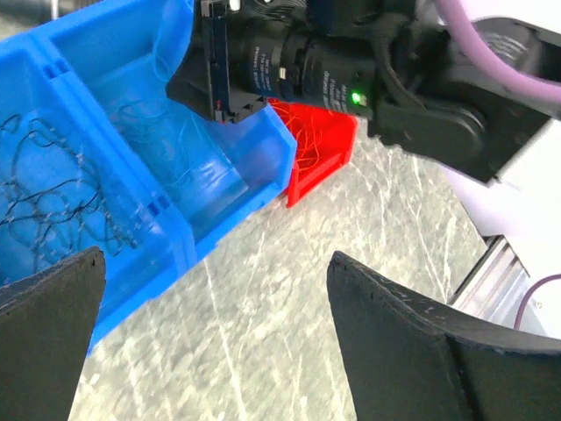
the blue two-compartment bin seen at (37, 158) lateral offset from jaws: left: 19.1 cm
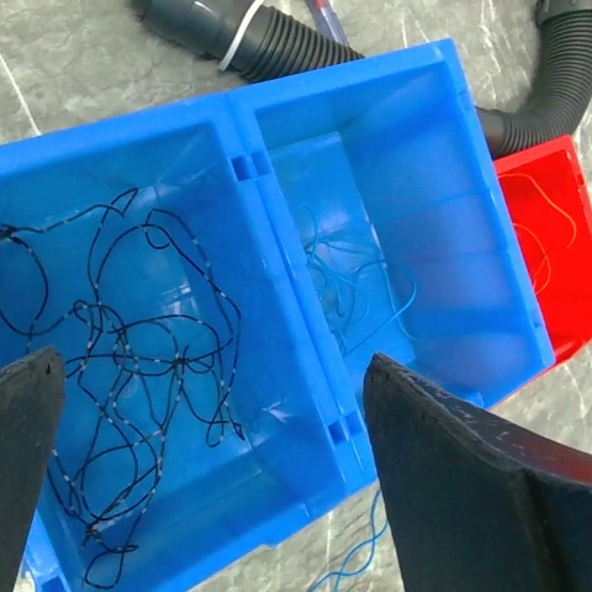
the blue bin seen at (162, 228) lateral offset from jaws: left: 4.1 cm
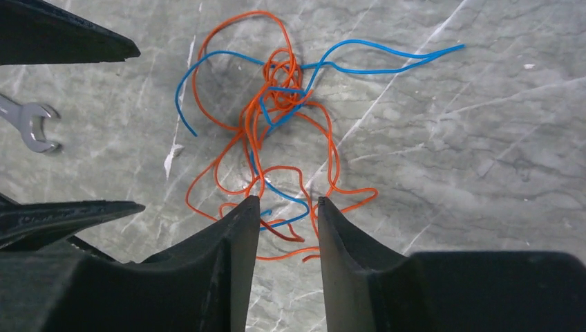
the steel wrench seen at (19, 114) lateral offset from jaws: left: 26.8 cm
